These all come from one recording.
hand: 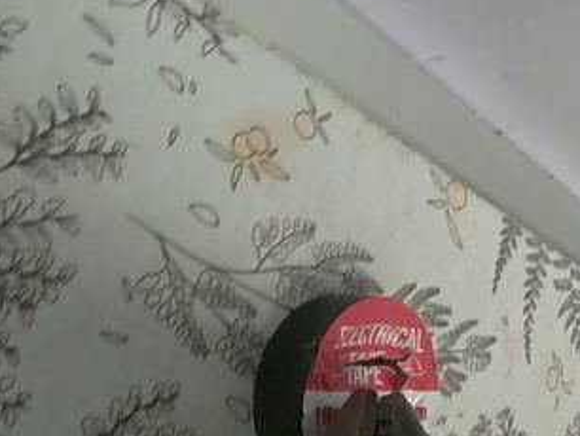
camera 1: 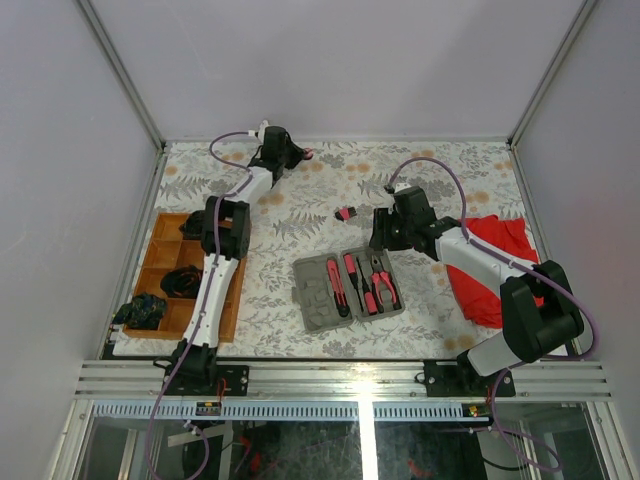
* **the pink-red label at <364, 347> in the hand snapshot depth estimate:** 13.9 cm
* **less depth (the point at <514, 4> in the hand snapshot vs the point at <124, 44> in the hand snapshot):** the point at <124, 44> in the hand snapshot
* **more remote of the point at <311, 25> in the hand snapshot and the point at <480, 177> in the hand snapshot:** the point at <480, 177> in the hand snapshot
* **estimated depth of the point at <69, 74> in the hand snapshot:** 12.0 cm
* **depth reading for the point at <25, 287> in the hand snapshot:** 11.3 cm
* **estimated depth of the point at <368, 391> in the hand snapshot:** 13.6 cm
